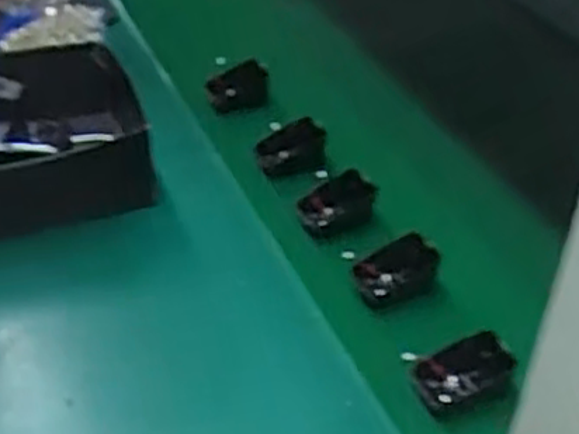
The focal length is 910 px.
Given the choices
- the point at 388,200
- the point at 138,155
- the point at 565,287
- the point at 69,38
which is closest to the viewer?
the point at 565,287

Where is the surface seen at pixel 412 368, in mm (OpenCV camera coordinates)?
(87, 107, 651)

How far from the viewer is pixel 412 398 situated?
0.642 metres

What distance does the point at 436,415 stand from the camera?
2.108 ft

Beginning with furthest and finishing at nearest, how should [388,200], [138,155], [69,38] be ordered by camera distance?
[388,200] → [69,38] → [138,155]

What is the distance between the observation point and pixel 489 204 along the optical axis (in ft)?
5.198

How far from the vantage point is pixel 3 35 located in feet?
2.774

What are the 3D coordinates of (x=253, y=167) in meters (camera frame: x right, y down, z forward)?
(-0.033, -0.045, 0.831)

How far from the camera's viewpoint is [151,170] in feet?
2.475

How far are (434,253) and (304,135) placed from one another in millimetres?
169

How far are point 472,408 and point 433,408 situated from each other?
1.05 inches

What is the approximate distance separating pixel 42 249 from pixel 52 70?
15.6 cm

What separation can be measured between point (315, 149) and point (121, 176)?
0.605 ft

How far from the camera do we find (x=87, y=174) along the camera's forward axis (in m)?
0.745

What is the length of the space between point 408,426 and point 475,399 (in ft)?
0.166

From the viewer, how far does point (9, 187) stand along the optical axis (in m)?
0.727

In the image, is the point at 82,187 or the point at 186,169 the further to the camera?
the point at 186,169

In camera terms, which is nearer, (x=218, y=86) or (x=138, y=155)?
(x=138, y=155)

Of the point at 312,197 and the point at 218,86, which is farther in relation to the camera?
the point at 218,86

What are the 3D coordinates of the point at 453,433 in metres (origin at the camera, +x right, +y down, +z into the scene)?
(0.112, 0.149, 0.635)

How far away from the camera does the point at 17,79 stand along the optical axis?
797 millimetres

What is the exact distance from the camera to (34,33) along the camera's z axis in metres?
0.840

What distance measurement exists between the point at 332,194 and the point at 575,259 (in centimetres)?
45.5
